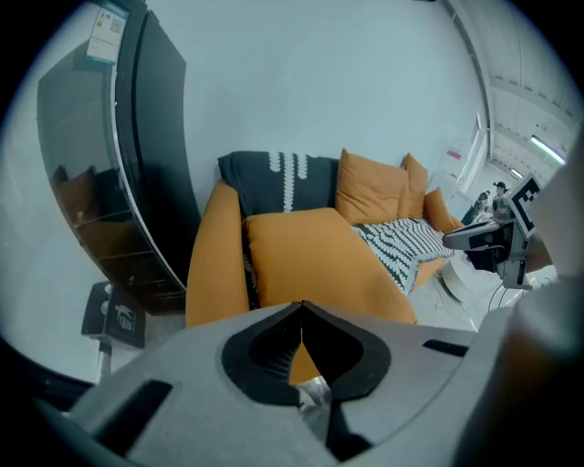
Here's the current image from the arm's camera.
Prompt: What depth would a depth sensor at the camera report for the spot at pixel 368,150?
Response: about 29.0 in

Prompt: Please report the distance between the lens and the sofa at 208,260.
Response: about 8.8 in

